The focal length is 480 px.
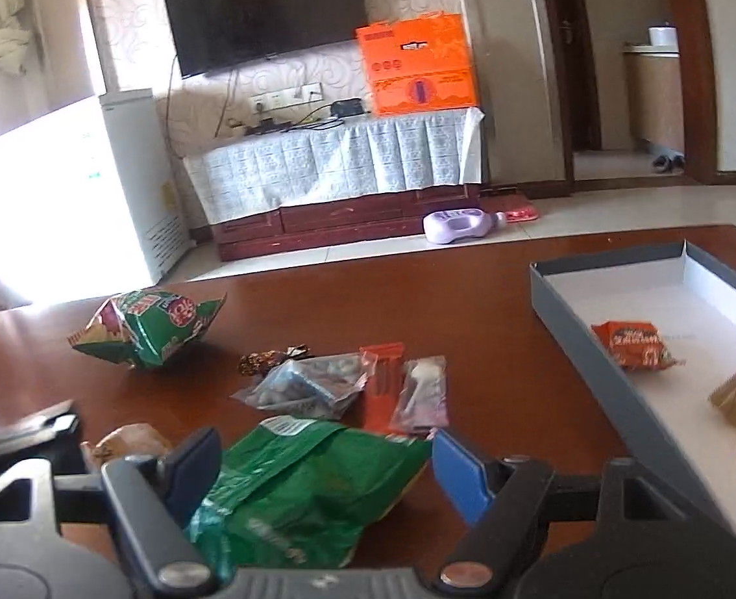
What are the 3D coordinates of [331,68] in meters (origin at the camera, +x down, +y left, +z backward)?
(-1.124, 0.161, -2.144)

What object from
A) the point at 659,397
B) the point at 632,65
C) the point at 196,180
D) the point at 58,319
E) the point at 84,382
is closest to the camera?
the point at 659,397

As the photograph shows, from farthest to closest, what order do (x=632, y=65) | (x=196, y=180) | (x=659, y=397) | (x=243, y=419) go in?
(x=632, y=65)
(x=196, y=180)
(x=243, y=419)
(x=659, y=397)

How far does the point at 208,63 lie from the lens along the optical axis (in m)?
2.061

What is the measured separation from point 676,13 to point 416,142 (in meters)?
1.960

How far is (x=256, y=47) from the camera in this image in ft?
6.665

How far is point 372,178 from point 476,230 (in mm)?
474

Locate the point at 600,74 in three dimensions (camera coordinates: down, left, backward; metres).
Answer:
(-1.767, -1.858, -3.163)

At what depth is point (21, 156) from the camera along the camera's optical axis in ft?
5.489

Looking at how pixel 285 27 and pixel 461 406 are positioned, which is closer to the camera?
pixel 461 406

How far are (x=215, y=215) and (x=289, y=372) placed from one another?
6.230ft

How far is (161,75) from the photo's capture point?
7.067 ft

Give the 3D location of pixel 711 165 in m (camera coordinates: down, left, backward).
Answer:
(-0.791, -2.031, -2.204)

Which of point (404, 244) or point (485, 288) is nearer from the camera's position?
point (485, 288)

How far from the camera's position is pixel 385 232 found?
2.067 m

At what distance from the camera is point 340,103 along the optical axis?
7.090 feet

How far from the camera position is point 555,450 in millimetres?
254

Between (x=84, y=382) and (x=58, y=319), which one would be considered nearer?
(x=84, y=382)

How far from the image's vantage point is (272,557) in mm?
167

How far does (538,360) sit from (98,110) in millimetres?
1925

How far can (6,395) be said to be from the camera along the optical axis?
410 millimetres

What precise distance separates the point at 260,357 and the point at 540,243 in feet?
1.139

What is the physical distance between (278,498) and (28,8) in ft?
10.274
